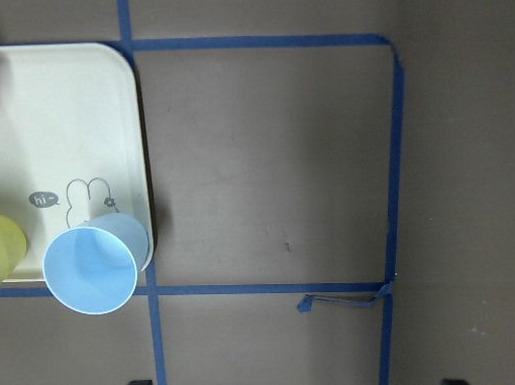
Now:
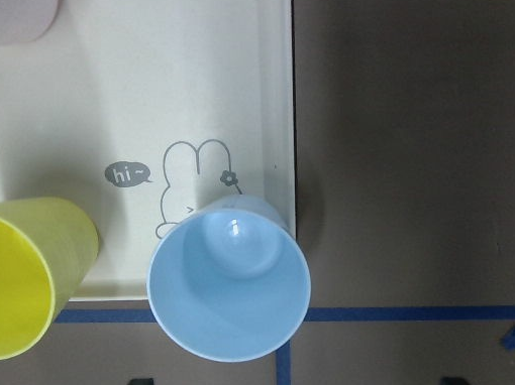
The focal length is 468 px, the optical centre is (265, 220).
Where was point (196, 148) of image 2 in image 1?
[87, 183]
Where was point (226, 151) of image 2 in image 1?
[107, 185]
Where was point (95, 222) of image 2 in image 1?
[24, 230]
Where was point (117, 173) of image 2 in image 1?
[37, 199]
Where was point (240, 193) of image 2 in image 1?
[117, 211]
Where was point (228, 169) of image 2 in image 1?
[109, 196]
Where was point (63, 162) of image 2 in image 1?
[1, 192]
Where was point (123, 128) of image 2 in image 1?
[39, 171]
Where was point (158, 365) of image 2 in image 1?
[71, 325]
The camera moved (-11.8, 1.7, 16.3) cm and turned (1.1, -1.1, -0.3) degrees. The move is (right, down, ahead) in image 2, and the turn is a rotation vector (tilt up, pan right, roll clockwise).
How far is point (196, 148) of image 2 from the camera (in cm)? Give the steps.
In image 1: (87, 183)
Lens distortion: small
Without the rotation = (87, 183) rotated by (-1.1, 1.1, 0.3) degrees = (98, 191)
Shift in x = 98 − 196 = -98 px
Pixels from centre = 98 − 265 = -167 px
Depth = (focal length × move right − pixels from centre × move ahead) / shift = (468 × (-11.8) − (-167) × 16.3) / (-98) = (-5522.4 − (-2722.1)) / (-98) = -2800.3 / (-98) = 28.6 cm
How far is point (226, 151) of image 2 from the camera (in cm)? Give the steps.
In image 1: (107, 185)
Lens distortion: small
Without the rotation = (107, 185) rotated by (-1.1, 1.1, 0.3) degrees = (117, 193)
Shift in x = 117 − 226 = -109 px
Pixels from centre = 117 − 265 = -148 px
Depth = (focal length × move right − pixels from centre × move ahead) / shift = (468 × (-11.8) − (-148) × 16.3) / (-109) = (-5522.4 − (-2412.4)) / (-109) = -3110 / (-109) = 28.5 cm
